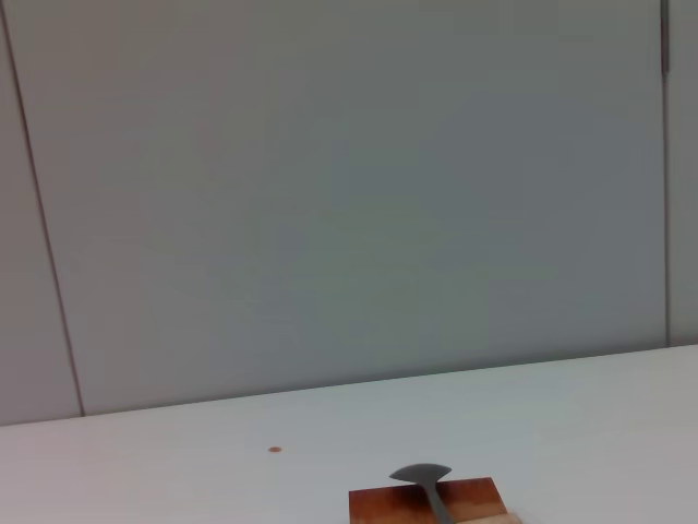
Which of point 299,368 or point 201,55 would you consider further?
point 299,368

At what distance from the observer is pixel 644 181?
43.5 centimetres

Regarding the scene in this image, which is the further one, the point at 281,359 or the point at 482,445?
the point at 281,359

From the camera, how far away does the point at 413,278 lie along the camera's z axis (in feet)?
1.45

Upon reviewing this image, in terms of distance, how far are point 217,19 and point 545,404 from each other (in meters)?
0.30

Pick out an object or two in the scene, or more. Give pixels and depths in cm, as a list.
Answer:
- reddish block (424,507): 26.4 cm

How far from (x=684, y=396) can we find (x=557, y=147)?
16.6 centimetres

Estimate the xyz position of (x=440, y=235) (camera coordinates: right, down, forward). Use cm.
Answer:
(6.5, -1.9, 43.6)

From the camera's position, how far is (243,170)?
420 millimetres

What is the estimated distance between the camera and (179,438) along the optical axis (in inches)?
15.76

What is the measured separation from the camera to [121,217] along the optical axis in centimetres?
42.3

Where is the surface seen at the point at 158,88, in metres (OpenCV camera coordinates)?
(-0.111, -0.107, 0.406)

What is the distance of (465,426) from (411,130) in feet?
0.60

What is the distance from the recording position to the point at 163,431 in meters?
0.41

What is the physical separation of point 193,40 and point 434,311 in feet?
0.75

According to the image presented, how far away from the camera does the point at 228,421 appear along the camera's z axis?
1.365 feet

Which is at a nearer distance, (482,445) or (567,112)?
(482,445)

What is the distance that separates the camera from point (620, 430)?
1.133 ft
